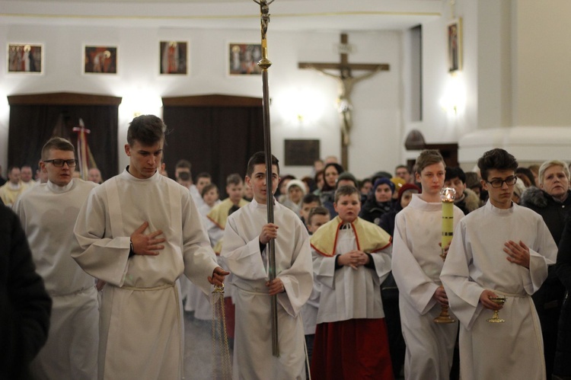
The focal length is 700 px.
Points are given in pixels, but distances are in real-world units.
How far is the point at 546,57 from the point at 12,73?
1246 cm

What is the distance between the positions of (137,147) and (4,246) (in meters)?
1.73

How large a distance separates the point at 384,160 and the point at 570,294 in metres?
13.4

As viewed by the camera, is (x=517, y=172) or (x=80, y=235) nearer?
(x=80, y=235)

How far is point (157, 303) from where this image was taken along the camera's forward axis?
4398 millimetres

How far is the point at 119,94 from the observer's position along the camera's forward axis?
57.4ft

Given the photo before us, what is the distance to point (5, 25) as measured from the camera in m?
17.3

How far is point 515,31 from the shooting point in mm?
12125

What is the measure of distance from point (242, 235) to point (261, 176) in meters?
0.48

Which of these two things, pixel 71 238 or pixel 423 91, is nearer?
pixel 71 238

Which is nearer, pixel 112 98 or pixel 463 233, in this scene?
pixel 463 233

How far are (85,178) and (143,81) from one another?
5.40 meters

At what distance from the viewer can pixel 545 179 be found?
604 cm

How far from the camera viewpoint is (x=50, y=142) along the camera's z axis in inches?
208

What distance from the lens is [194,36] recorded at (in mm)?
17719

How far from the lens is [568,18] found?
39.4 ft

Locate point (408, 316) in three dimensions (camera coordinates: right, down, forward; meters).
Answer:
(0.97, 1.00, 5.52)

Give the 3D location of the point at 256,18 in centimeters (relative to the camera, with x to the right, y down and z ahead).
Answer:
(-68, -410, 1672)

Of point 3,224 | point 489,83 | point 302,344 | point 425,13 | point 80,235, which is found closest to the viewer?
point 3,224

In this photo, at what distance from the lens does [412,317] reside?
547cm

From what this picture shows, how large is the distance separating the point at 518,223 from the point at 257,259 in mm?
1843

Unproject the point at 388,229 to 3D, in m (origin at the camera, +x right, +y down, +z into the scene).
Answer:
(1.02, 0.39, 6.93)

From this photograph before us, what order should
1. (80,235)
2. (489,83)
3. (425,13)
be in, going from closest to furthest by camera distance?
1. (80,235)
2. (489,83)
3. (425,13)
